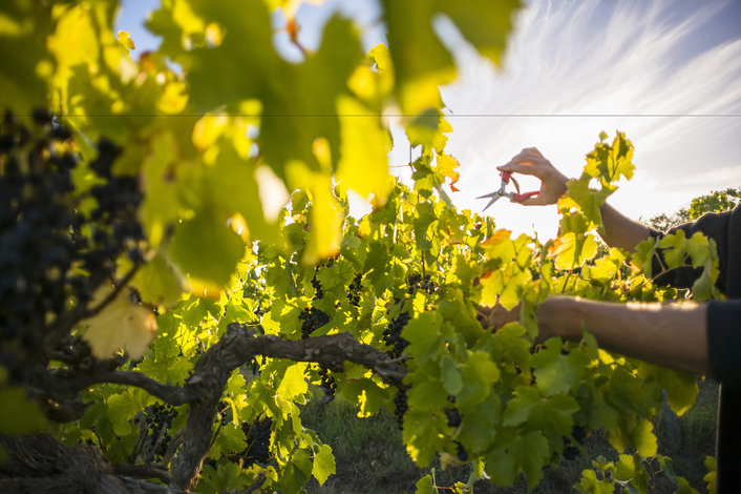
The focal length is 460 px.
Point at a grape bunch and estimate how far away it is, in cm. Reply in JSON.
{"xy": [160, 427], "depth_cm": 119.9}
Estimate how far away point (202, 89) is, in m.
0.340
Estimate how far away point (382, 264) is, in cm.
95.7
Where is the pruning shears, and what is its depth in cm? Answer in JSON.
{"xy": [505, 193], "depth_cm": 107.9}
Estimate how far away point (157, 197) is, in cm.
34.6
